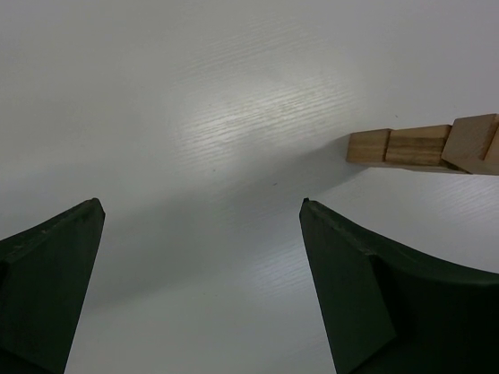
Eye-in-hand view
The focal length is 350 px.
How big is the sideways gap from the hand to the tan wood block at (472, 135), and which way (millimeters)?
right: 168 mm
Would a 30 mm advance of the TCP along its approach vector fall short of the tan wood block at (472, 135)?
yes
